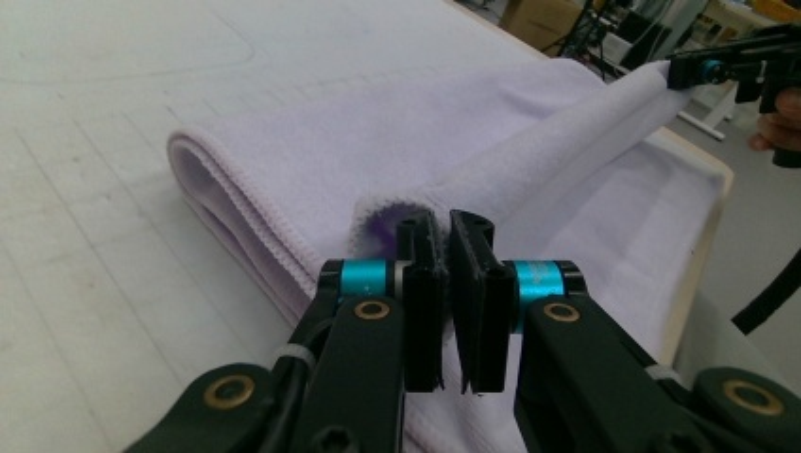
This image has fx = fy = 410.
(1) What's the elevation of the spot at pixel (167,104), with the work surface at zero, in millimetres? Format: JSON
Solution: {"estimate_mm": 0}
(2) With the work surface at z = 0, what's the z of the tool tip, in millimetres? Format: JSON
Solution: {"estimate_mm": 53}
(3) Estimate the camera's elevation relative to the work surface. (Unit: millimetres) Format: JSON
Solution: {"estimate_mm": 130}
